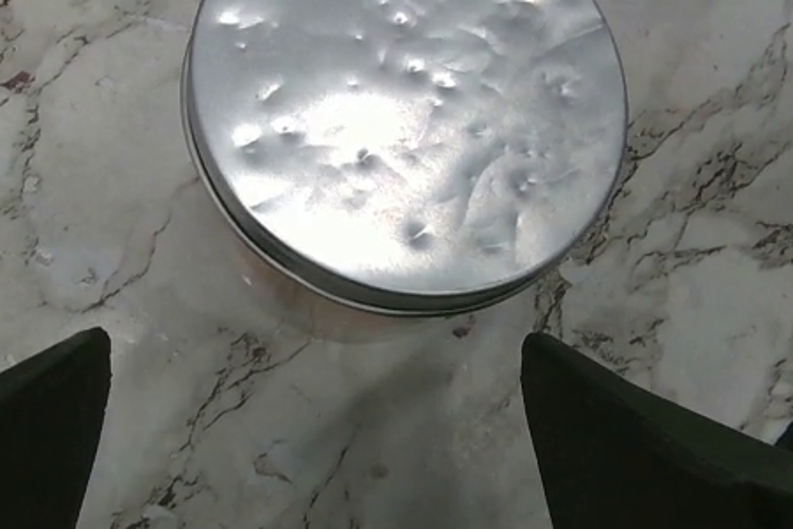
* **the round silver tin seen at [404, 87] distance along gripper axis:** 2 cm
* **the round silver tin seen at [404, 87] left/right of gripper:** right
